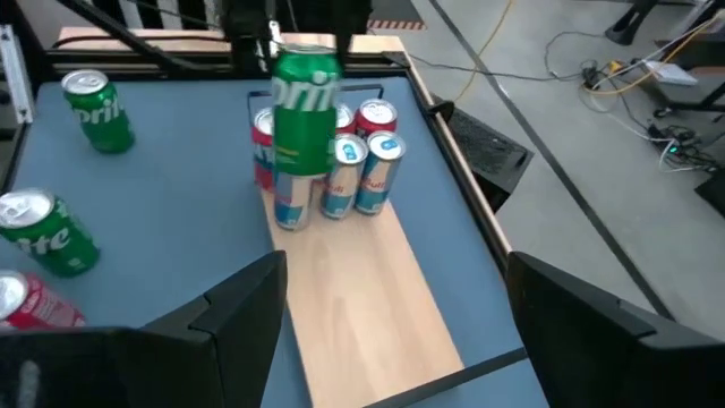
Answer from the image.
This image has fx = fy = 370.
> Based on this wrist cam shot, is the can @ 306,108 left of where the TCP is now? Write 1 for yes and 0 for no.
1
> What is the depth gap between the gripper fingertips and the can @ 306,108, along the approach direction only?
262 millimeters
